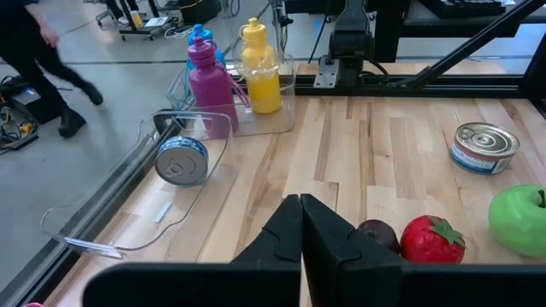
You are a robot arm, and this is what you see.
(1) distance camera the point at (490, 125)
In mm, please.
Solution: 446 mm
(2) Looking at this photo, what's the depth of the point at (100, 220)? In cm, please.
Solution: 44.0 cm
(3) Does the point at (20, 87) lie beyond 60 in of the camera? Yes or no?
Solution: yes
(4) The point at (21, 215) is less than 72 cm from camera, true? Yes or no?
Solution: no
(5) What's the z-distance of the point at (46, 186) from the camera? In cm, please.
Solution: 187.9 cm
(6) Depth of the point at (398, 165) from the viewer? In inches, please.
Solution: 18.4 in
